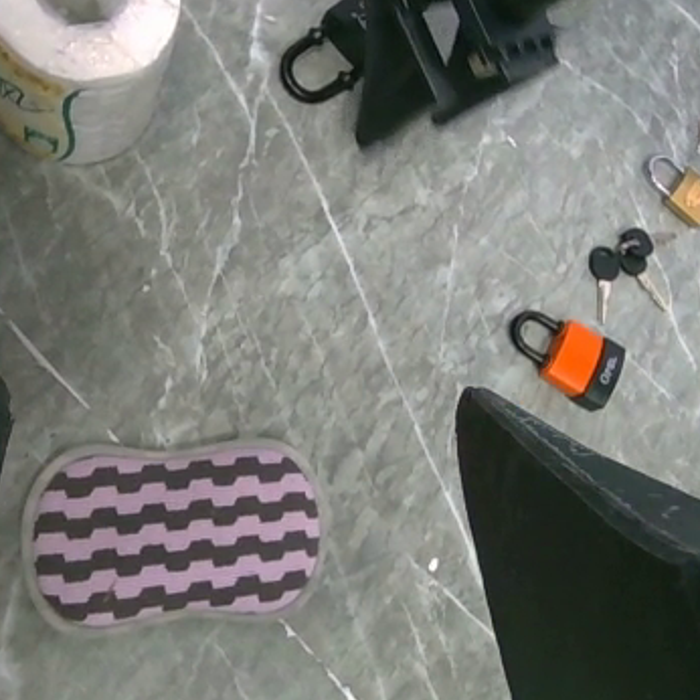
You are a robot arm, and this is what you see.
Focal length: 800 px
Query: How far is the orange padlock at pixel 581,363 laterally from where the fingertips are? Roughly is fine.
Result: Roughly 20 cm to the right for the orange padlock at pixel 581,363.
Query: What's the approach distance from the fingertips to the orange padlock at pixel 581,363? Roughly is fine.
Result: Around 21 cm to go.
